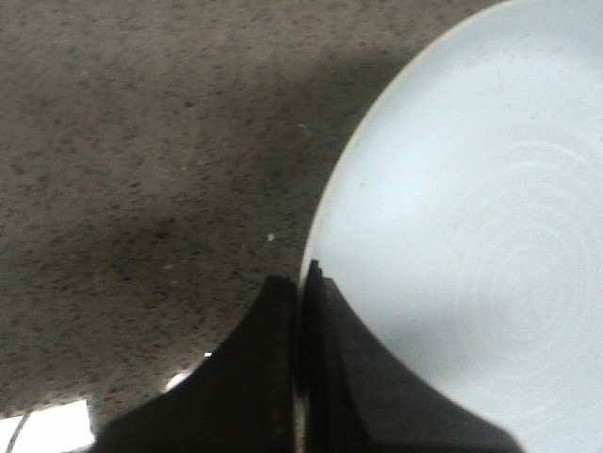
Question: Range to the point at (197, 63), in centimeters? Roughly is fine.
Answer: 24 centimeters

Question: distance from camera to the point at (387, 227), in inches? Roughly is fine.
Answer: 6 inches

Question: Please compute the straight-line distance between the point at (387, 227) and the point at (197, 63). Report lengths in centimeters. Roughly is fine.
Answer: 14 centimeters

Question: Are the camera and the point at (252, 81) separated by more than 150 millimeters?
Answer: yes

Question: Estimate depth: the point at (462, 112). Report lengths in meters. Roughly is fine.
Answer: 0.16 meters

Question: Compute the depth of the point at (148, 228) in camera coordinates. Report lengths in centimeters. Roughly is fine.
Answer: 22 centimeters

